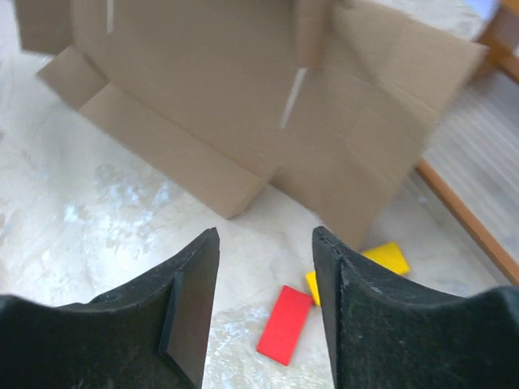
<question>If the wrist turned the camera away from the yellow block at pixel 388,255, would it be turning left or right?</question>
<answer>left</answer>
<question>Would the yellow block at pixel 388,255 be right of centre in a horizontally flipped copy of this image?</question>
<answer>no</answer>
